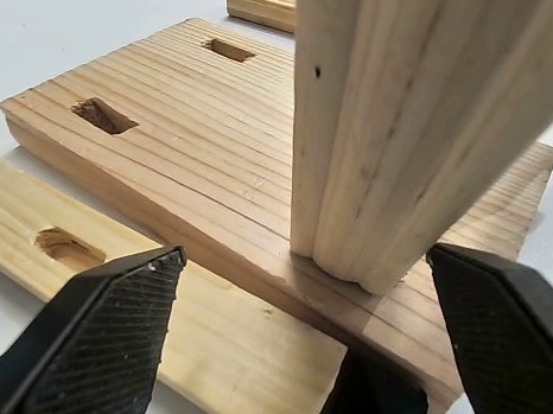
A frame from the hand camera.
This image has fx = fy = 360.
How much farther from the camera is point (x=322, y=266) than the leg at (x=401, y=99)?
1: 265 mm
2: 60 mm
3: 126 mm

2

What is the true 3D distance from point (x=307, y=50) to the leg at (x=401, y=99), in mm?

20 mm.

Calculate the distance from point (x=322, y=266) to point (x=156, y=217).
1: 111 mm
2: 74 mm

2

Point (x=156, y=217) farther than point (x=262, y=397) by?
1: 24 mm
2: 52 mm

2

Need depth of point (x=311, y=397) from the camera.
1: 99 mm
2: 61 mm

1

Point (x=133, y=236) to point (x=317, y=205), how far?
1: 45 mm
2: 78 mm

2

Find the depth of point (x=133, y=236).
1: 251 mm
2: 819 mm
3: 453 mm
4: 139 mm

4

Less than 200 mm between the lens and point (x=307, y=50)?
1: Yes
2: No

1

